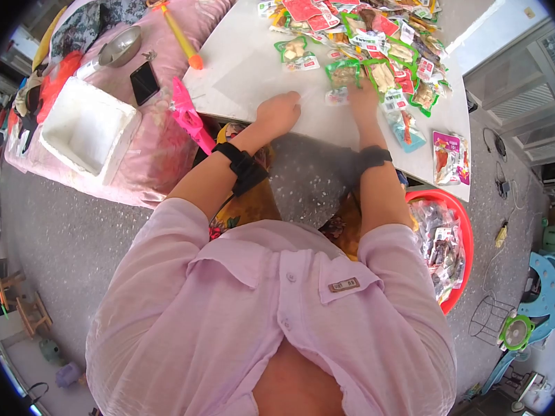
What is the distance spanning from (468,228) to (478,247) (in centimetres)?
46.4

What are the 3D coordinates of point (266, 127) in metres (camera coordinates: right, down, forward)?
(-0.018, -0.135, 0.337)

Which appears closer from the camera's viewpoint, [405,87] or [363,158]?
[363,158]

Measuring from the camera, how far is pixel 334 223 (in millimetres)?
486

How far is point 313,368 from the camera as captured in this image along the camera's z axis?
15.2 centimetres

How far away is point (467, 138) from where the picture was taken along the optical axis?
411mm

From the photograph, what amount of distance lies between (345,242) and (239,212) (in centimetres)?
23.7

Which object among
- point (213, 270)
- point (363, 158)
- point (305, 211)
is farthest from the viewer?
point (305, 211)

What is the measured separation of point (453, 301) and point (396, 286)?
97.3 centimetres

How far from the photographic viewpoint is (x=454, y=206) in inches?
28.66

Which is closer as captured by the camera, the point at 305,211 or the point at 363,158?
the point at 363,158

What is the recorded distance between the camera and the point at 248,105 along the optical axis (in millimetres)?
404

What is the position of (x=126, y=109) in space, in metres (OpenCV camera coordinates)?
(-0.385, -0.247, 0.391)

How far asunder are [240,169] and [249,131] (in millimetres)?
67

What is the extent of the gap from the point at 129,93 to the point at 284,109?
1.560 ft

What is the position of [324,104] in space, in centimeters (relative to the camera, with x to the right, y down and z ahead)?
(9.7, -21.9, 40.1)

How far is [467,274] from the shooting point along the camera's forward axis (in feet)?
2.293

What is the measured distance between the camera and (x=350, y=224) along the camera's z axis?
1.524 ft

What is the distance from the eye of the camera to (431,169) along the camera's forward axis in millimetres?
405

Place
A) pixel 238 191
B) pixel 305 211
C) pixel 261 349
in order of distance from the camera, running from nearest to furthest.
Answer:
pixel 261 349 → pixel 238 191 → pixel 305 211

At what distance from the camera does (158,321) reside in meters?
0.138

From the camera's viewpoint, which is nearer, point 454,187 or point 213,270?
point 213,270

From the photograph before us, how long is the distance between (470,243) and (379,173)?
0.879 meters
